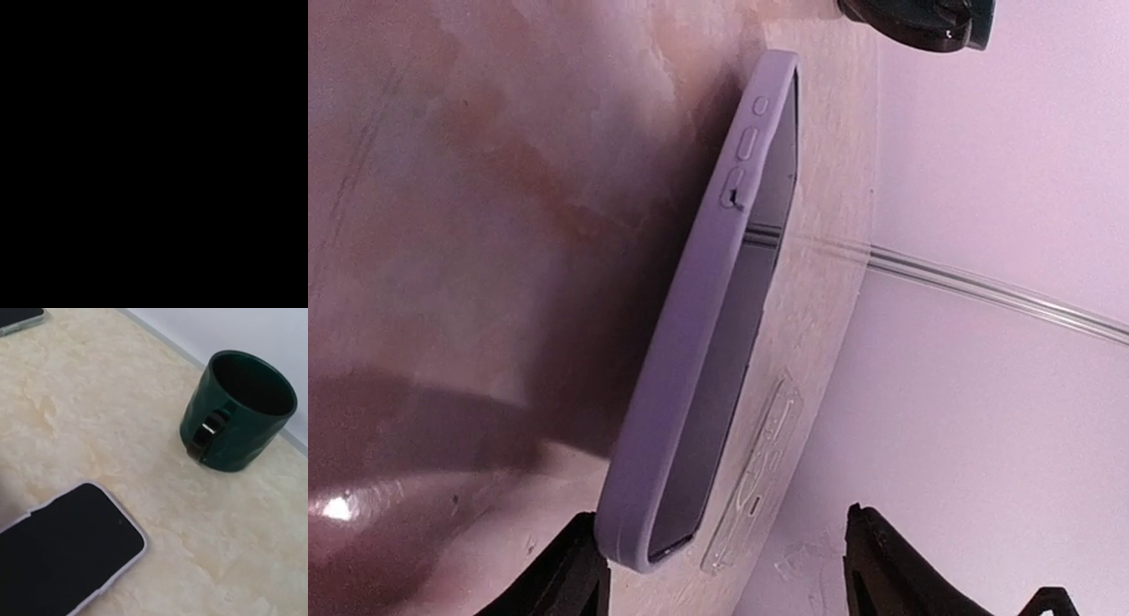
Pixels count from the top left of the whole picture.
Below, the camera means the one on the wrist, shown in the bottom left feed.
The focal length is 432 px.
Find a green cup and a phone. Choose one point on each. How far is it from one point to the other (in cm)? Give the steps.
Green cup: at (238, 409), depth: about 33.9 cm
Phone: at (52, 564), depth: about 30.2 cm
Difference in the image plane: about 19.0 cm
Depth difference = 33.9 - 30.2 = 3.7 cm
Total distance = sqrt(difference in the image plane^2 + depth difference^2) = sqrt(19.0^2 + 3.7^2) = 19.4 cm
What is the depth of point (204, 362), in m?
0.517
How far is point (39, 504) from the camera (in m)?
0.341
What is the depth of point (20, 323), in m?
0.455
